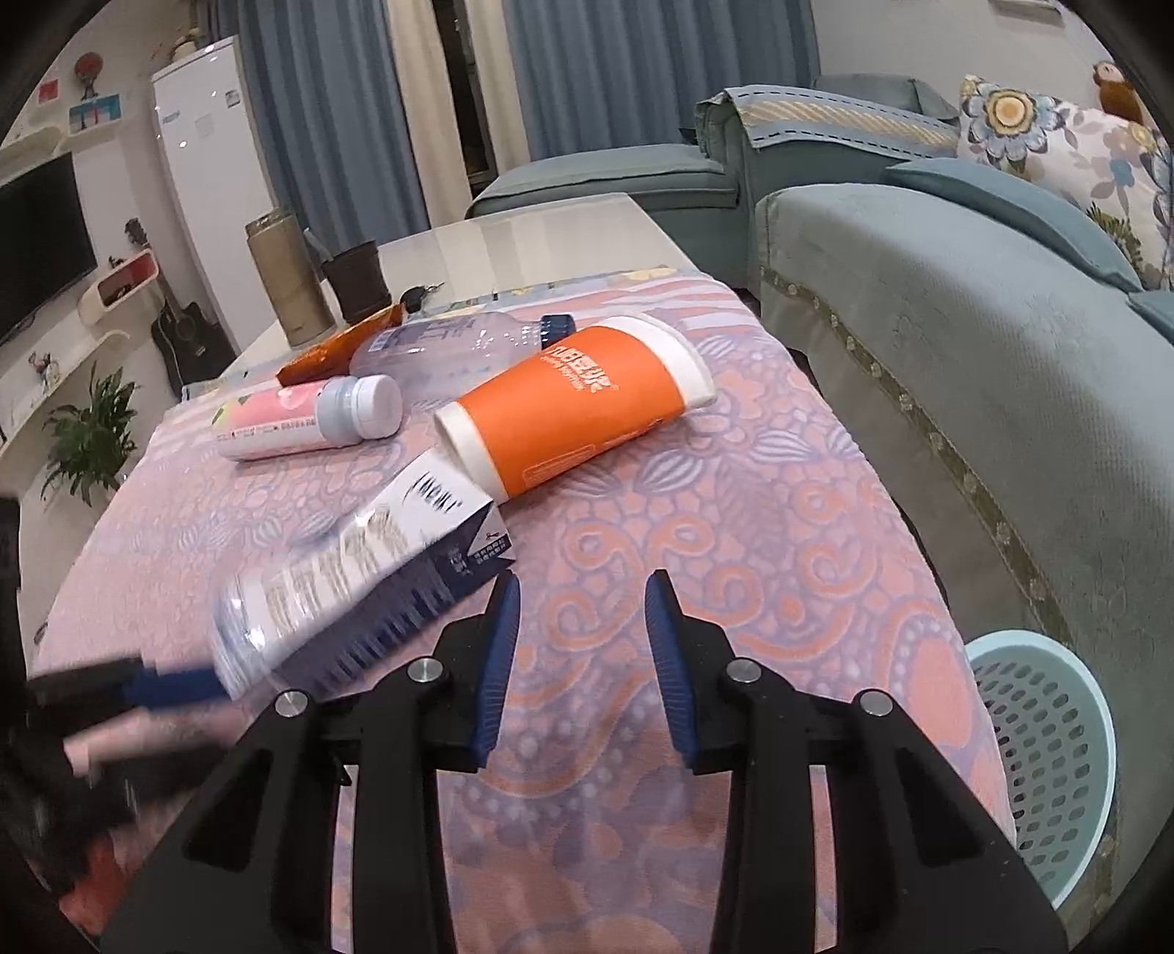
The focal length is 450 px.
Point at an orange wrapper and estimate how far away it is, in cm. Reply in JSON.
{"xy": [338, 344], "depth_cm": 28.1}
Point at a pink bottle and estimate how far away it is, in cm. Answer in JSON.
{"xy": [308, 414], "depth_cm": 24.8}
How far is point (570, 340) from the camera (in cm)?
21.3
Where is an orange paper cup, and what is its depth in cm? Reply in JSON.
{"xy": [579, 410], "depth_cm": 19.1}
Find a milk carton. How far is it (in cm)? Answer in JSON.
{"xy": [382, 573], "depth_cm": 14.9}
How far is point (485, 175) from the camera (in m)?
1.830
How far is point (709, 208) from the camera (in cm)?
100.9
